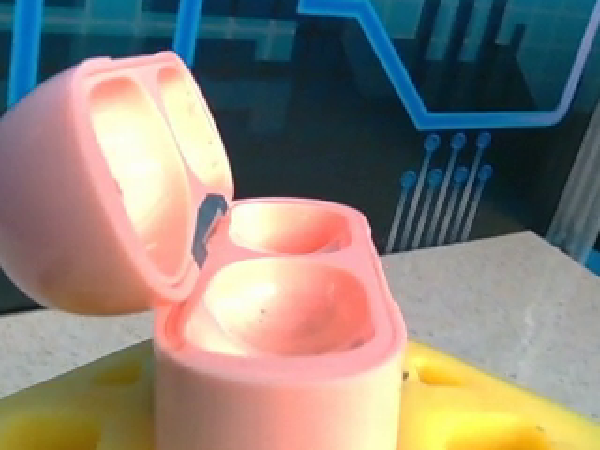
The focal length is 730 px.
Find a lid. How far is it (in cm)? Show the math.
Location: (68, 239)
Opposite edges: (74, 67), (134, 309)
Apparent span = sqrt((134 - 74)^2 + (309 - 67)^2) = 249 px
Actual span: about 2.2 cm
Distance from the camera = focal length * actual span / apparent span = 730 * 2.2 / 249 = 6.4 cm
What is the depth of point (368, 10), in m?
0.620
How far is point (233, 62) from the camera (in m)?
0.573
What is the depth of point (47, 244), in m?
0.062
